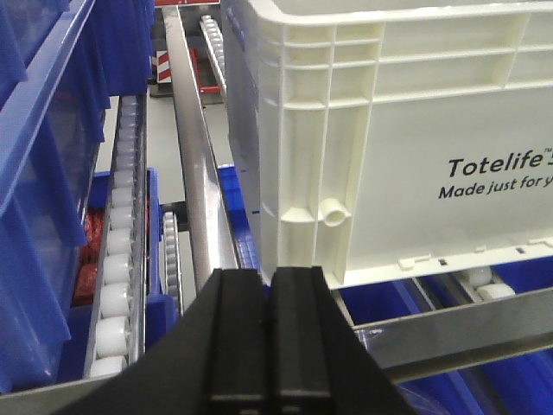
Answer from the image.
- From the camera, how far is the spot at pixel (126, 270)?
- 15.5 inches
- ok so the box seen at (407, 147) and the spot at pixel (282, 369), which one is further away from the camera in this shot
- the box seen at (407, 147)
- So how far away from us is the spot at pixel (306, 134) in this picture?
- 10.6 inches
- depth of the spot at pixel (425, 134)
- 11.3 inches
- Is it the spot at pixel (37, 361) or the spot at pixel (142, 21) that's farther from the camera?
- the spot at pixel (142, 21)
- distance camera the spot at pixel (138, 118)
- 25.2 inches
